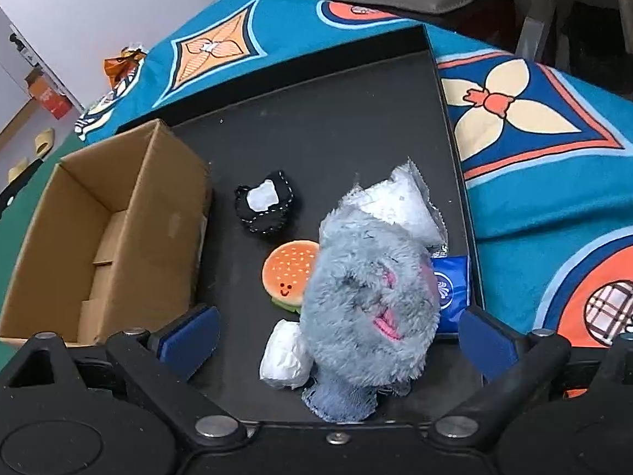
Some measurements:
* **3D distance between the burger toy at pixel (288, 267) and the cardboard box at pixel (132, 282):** 4 inches.
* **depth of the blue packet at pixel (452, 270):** 9 inches.
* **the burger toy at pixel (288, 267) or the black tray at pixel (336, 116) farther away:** The black tray.
